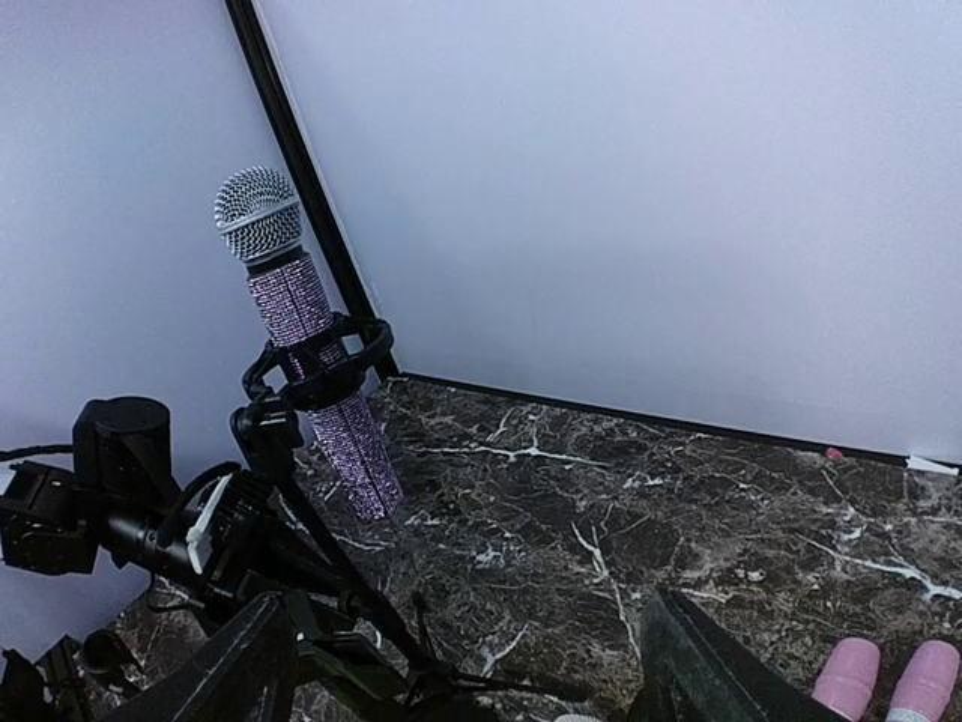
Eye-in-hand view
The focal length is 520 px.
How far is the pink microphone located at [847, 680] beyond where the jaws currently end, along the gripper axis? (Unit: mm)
Roughly 60 mm ahead of the tips.
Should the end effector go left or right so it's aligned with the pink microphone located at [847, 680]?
Right!
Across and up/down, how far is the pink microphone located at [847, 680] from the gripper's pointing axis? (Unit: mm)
Move the gripper 258 mm right and 210 mm down.
